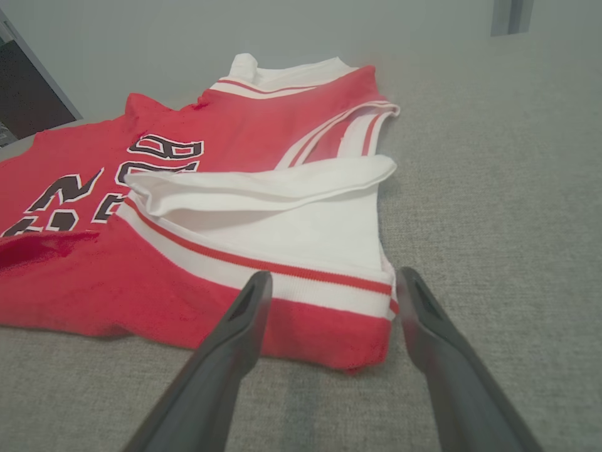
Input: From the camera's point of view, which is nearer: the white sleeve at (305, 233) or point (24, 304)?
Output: The white sleeve at (305, 233)
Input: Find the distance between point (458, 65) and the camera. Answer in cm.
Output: 24.8 cm
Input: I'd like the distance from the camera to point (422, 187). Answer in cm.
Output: 15.7 cm
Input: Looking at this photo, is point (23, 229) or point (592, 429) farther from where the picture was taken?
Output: Point (23, 229)
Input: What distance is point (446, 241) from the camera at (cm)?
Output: 13.3 cm
